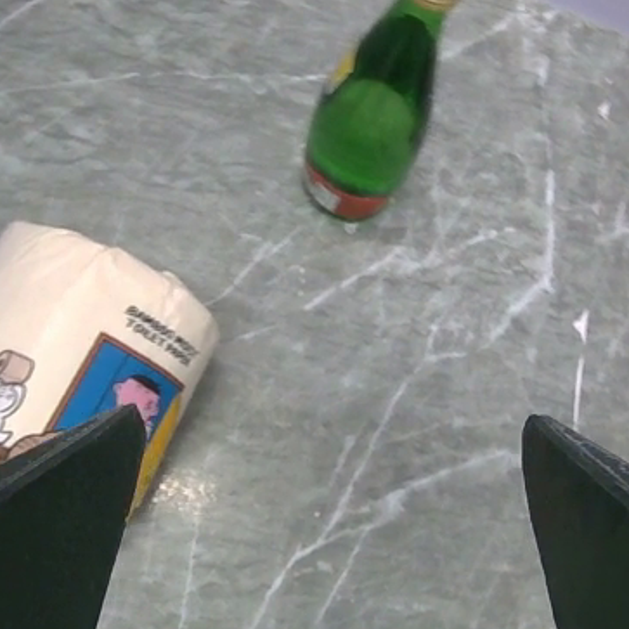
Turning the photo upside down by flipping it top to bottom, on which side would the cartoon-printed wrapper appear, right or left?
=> left
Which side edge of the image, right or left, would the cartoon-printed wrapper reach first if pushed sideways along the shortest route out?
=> left
